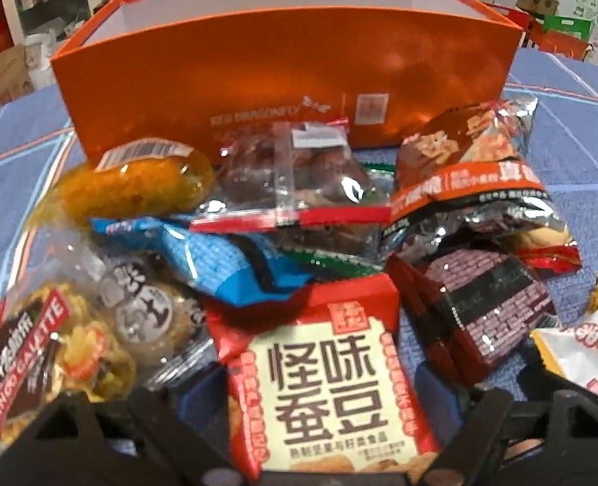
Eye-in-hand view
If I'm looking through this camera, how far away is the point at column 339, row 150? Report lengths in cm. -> 17.9
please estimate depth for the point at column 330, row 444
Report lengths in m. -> 0.120
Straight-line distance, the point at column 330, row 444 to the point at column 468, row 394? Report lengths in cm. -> 5.2
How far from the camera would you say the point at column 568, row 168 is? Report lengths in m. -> 0.259
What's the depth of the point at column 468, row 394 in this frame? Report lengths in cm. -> 9.8
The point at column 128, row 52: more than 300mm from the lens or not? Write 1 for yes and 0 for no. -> 0
